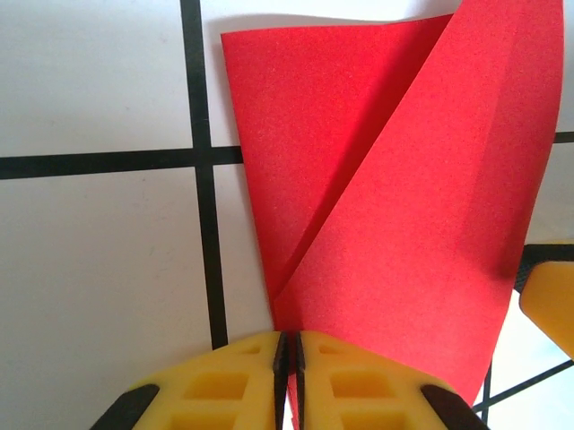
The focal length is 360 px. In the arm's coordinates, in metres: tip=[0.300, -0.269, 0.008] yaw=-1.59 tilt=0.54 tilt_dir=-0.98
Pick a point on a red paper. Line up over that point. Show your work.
Red paper: at (391, 246)
Spot straight below the gripper: (290, 346)
Offset right in the picture ≈ 0.029 m
Offset up in the picture ≈ 0.025 m
Picture right, in the arm's axes = (cos(yaw), sin(yaw)) = (cos(-1.59), sin(-1.59)) = (-0.019, -1.000)
Picture up, in the arm's axes = (-sin(yaw), cos(yaw)) = (1.000, -0.019)
Move = offset right × picture right + offset up × picture up = 0.029 × (-0.019, -1.000) + 0.025 × (1.000, -0.019) = (0.024, -0.029) m
New position = tip + move = (0.300, -0.269) + (0.024, -0.029) = (0.324, -0.298) m
Length of the move = √(0.024² + (-0.029)²) = 0.038 m
Lined up already (within 0.02 m)? 0.038 ≥ 0.02, so no
